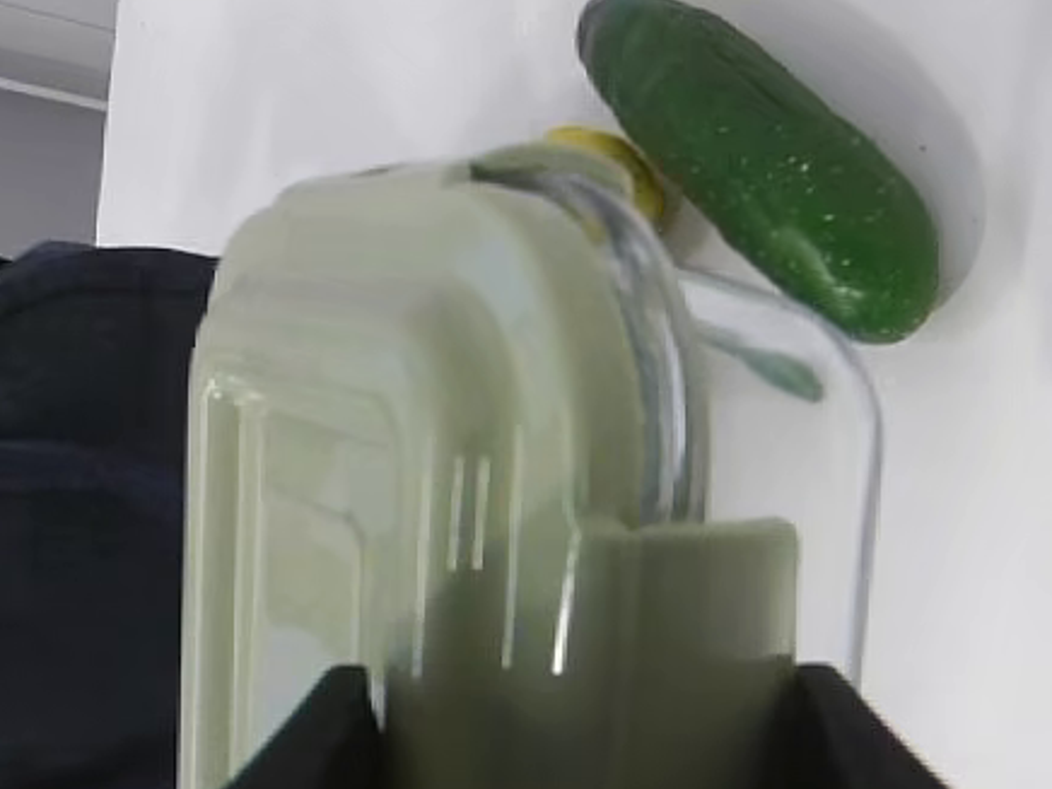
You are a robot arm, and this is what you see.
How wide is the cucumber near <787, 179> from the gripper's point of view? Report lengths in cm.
I'd estimate 4.3 centimetres.
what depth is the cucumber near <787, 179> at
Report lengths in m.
About 0.310 metres from the camera.
